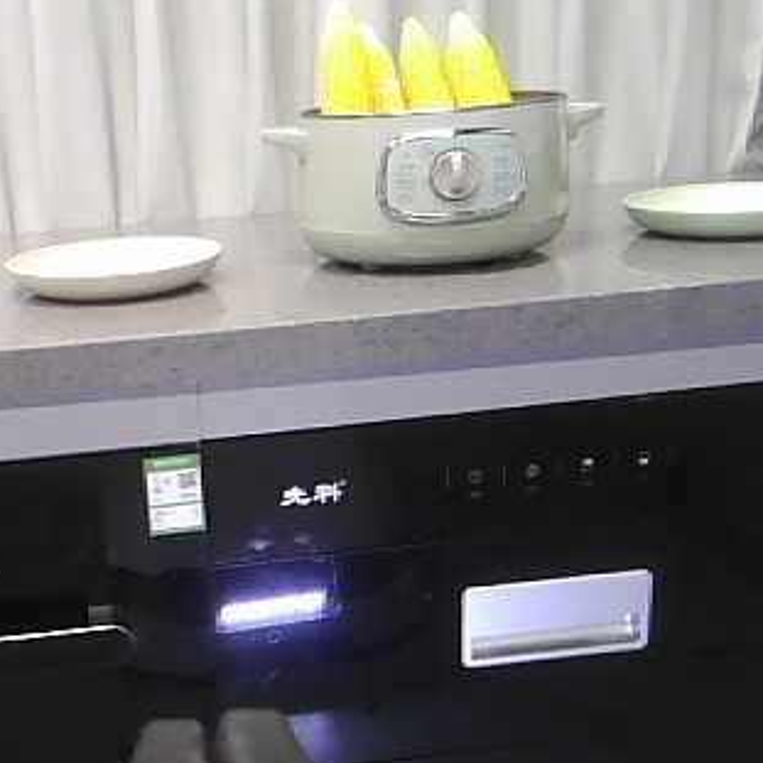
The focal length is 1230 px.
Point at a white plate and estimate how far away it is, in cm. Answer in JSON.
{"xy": [168, 273], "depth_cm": 102.5}
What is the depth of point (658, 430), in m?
0.995
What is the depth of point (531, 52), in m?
1.500
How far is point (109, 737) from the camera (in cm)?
103.4
